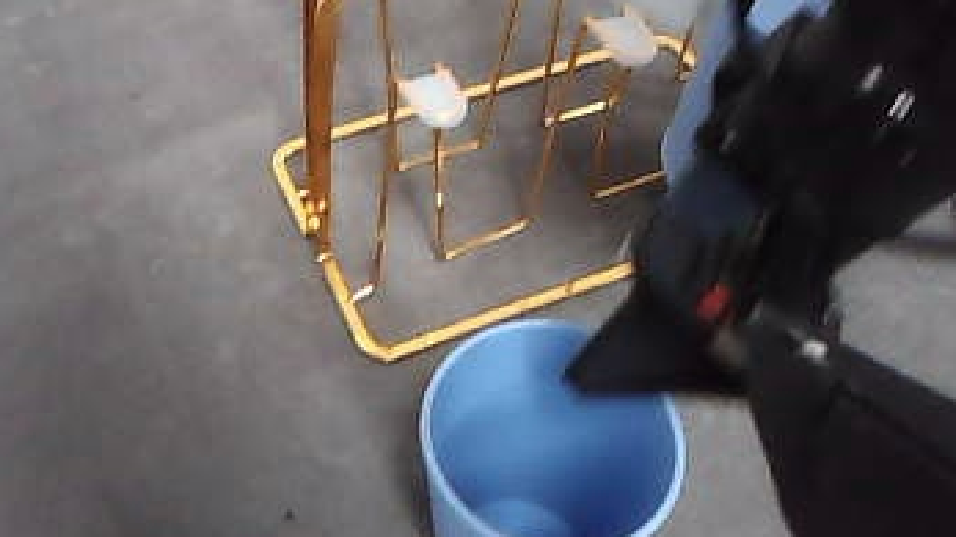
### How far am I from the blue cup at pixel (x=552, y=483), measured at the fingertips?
roughly 37.2cm

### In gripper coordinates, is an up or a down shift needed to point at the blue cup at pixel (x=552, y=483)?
down

